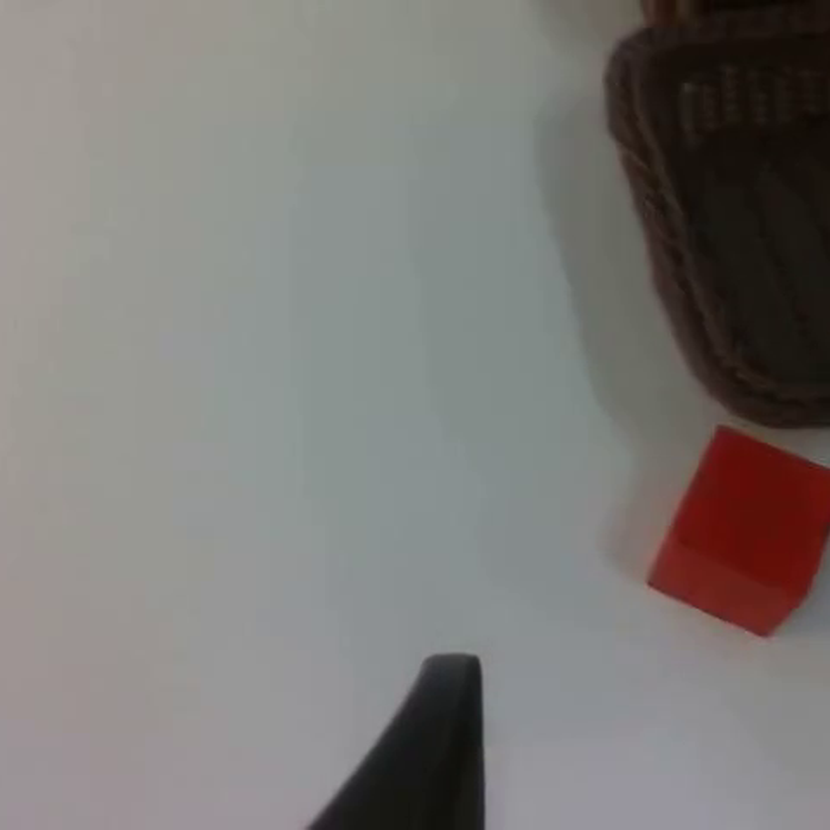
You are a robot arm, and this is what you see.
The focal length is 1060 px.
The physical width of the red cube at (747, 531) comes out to 4.9 centimetres.
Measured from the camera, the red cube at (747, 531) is 35.3 centimetres away.
